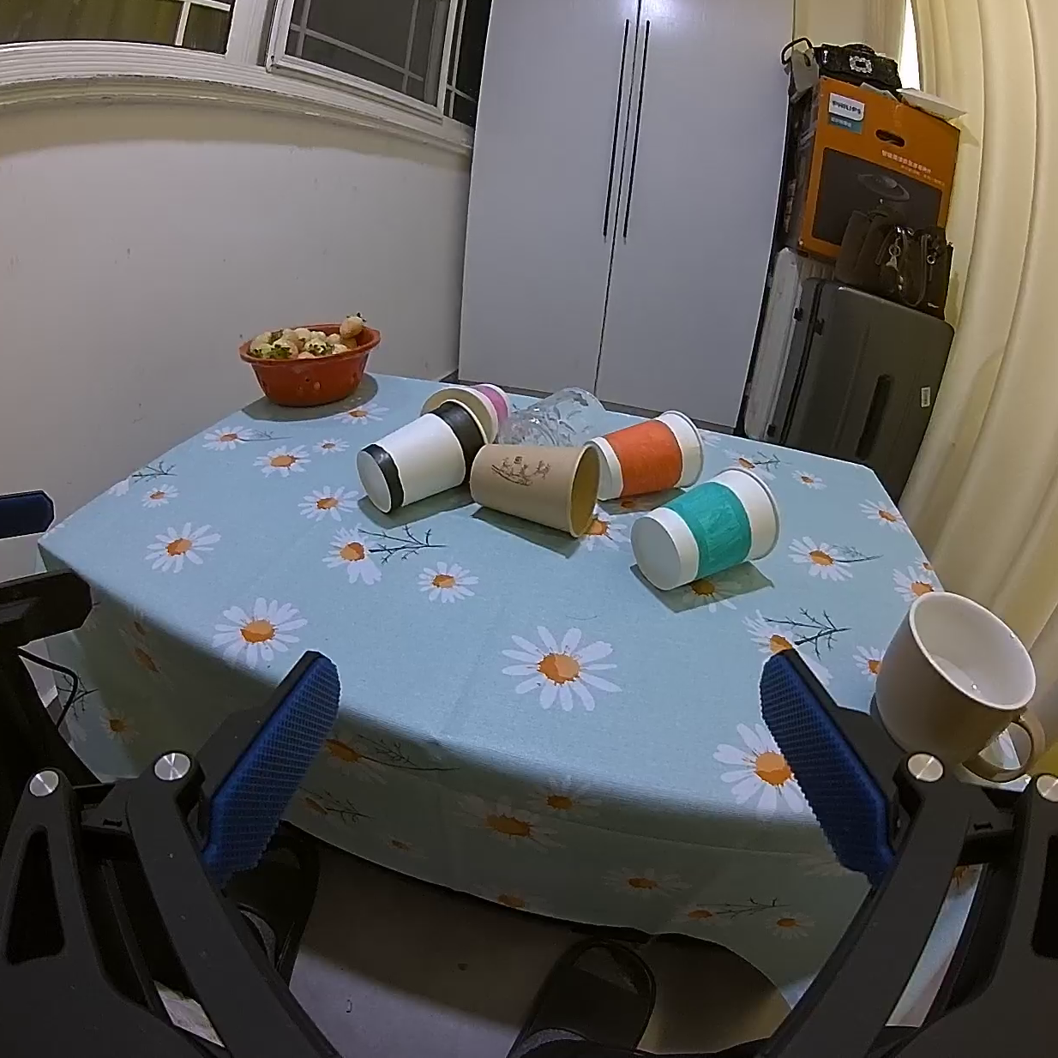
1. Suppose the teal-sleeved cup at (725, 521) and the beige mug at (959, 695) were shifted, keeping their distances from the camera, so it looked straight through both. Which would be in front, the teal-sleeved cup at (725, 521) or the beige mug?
the beige mug
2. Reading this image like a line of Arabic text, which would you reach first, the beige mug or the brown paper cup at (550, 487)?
the beige mug
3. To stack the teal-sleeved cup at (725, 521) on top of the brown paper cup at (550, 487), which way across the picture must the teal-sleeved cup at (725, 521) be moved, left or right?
left
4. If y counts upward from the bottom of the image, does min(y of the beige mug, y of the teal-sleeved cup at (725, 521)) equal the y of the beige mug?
yes
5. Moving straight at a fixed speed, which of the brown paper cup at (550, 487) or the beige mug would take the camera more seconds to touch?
the brown paper cup
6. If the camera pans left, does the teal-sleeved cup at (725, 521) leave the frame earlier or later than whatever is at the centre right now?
earlier
